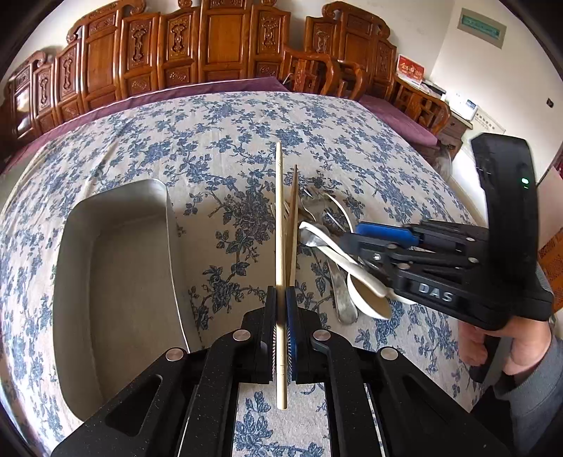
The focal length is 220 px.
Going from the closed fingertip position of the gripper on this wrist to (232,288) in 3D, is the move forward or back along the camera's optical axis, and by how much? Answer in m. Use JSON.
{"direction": "forward", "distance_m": 0.059}

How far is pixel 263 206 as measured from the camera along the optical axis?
0.252 meters

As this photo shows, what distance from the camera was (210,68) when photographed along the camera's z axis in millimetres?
821

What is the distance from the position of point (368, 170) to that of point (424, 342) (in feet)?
0.925

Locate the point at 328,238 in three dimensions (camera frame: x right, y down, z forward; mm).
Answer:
(46, -1, 206)

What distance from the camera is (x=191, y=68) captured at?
78.7 cm

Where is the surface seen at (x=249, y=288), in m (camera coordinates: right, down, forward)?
(-0.029, 0.044, 0.192)

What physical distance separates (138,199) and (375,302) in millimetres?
251

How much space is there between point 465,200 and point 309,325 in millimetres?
1932

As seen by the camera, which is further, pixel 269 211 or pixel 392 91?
pixel 392 91

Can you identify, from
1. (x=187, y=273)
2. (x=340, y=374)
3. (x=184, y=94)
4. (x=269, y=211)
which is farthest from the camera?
(x=184, y=94)

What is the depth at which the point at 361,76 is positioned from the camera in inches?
23.35

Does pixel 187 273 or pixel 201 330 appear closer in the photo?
pixel 201 330

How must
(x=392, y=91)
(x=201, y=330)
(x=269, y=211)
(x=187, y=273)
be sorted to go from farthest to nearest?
1. (x=392, y=91)
2. (x=269, y=211)
3. (x=187, y=273)
4. (x=201, y=330)

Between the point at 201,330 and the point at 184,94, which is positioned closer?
the point at 201,330

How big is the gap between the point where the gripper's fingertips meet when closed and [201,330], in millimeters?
86

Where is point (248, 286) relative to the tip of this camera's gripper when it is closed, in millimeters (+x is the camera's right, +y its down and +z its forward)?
(-29, 8, 63)

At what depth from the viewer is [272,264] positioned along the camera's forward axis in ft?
0.690

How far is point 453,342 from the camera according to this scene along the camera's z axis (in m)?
0.179

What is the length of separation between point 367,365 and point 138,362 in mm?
177

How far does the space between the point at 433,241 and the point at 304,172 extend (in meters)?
0.204

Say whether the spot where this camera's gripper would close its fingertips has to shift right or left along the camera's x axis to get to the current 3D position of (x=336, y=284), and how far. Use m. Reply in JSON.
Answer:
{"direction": "right", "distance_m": 0.054}

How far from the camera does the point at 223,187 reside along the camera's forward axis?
0.260 meters

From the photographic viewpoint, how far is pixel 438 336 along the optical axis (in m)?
0.183

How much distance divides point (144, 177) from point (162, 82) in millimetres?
991

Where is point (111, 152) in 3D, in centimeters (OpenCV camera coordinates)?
(-31.2, -16.1, 28.2)

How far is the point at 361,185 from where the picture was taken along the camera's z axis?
1.009ft
